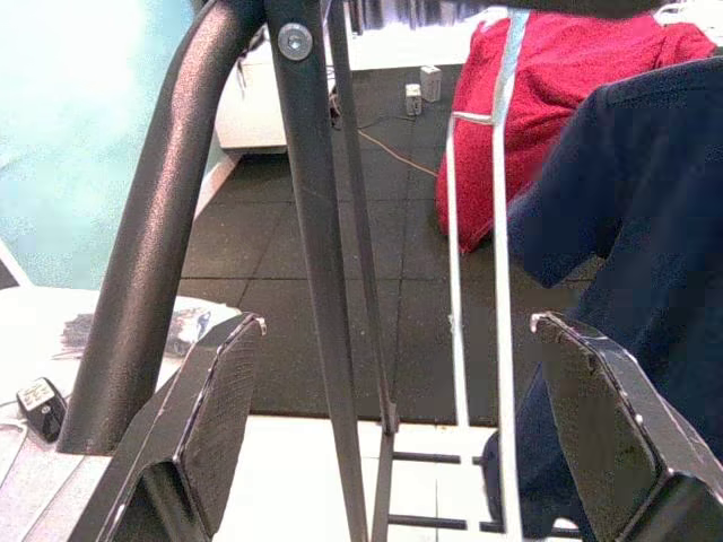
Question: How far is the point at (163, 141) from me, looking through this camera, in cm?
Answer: 10.3

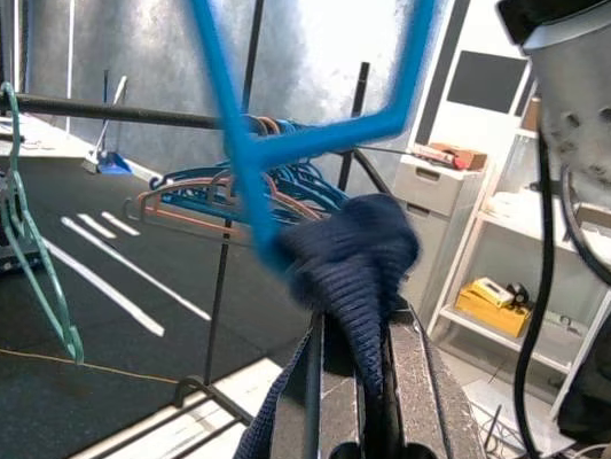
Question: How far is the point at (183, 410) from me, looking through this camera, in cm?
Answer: 114.6

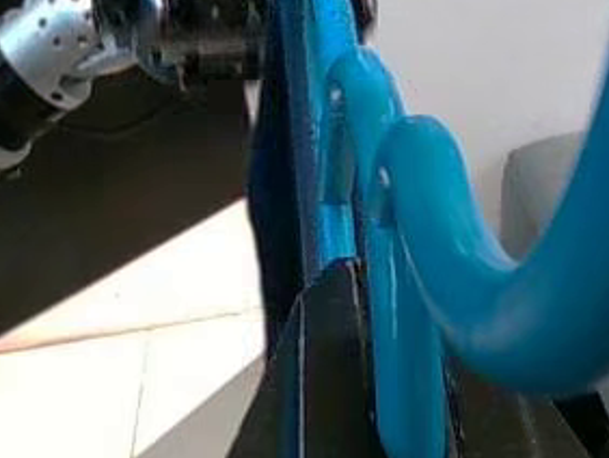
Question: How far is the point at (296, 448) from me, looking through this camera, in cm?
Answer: 7.0

